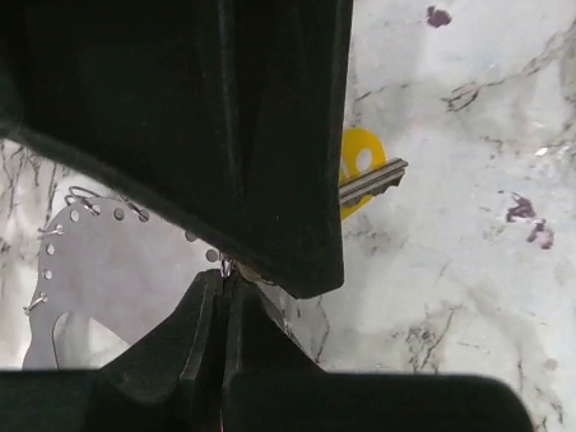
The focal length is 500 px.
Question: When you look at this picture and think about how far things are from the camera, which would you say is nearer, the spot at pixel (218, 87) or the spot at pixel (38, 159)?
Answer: The spot at pixel (218, 87).

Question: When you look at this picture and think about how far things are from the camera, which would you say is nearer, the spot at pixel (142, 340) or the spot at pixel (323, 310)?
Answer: The spot at pixel (142, 340).

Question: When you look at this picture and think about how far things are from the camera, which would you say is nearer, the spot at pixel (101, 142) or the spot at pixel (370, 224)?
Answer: The spot at pixel (101, 142).

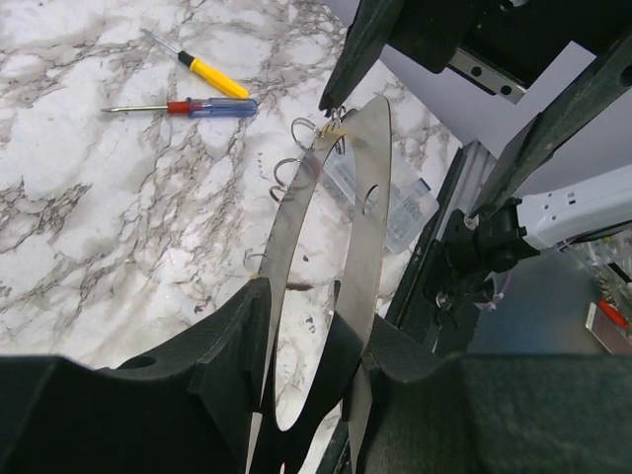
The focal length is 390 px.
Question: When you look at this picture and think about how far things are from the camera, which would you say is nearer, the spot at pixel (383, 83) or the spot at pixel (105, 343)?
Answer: The spot at pixel (105, 343).

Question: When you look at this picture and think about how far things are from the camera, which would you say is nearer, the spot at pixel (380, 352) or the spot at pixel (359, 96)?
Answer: The spot at pixel (380, 352).

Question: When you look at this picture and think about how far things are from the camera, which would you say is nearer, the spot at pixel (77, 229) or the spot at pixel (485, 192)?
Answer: The spot at pixel (485, 192).

